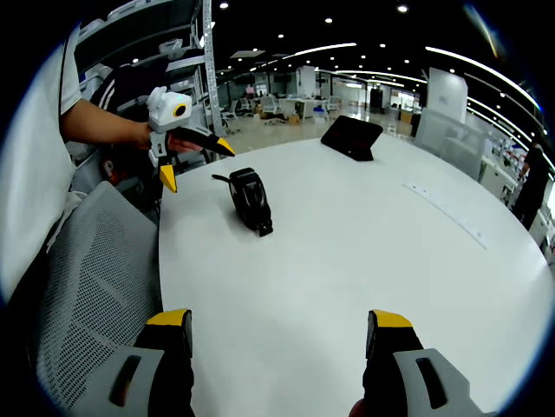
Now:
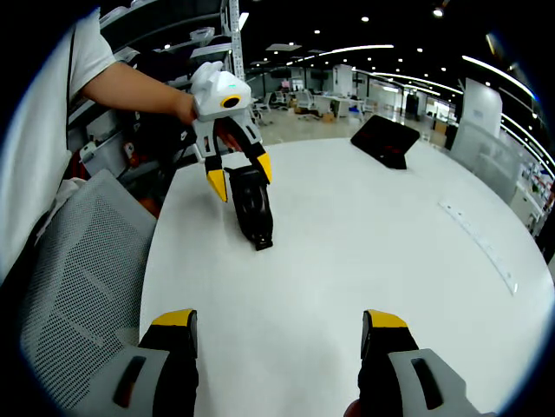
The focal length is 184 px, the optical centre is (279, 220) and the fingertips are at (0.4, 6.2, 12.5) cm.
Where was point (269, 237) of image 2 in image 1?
[269, 224]
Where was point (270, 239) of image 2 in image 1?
[271, 225]
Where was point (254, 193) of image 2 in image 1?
[256, 188]
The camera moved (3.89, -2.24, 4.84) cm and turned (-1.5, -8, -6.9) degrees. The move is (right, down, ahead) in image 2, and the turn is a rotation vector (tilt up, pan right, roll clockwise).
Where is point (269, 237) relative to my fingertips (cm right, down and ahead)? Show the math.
Same point in image 1: (269, 224)
Lens distortion: small
With the camera's turn undone = (269, 224) rotated by (1.5, 8, 6.9) degrees = (295, 220)
Disparity in x = 295 - 269 = 26 px
Pixels from centre = 295 - 279 = 16 px
Depth = (focal length * move right - pixels from centre * move ahead) / disparity = (184 * 3.89 - 16 * 4.84) / 26 = (715.76 - 77.44) / 26 = 638.32 / 26 = 24.6 cm
Right of the camera: about -1.5 cm
Down from the camera: about 2.2 cm
Offset = (right, down, depth) - fingertips = (-1.5, 2.2, 24.6) - (0.4, 6.2, 12.5) = (-1.9, -4.0, 12.1) cm
Between the fingers? no
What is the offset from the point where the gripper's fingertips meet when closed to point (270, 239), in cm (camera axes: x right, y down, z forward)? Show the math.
Same point in image 1: (271, 225)
Lens distortion: small
With the camera's turn undone = (271, 225) rotated by (1.5, 8, 6.9) degrees = (296, 221)
Disparity in x = 296 - 270 = 26 px
Pixels from centre = 296 - 279 = 17 px
Depth = (focal length * move right - pixels from centre * move ahead) / disparity = (184 * 3.89 - 17 * 4.84) / 26 = (715.76 - 82.28) / 26 = 633.48 / 26 = 24.4 cm
Right of the camera = (x - centre x) * depth / focal length = (270 - 279) * 24.4 / 184 = -1.2 cm
Down from the camera = (y - centre y) * depth / focal length = (239 - 220) * 24.4 / 184 = 2.5 cm
Offset = (right, down, depth) - fingertips = (-1.2, 2.5, 24.4) - (0.4, 6.2, 12.5) = (-1.6, -3.7, 11.9) cm
Between the fingers? no
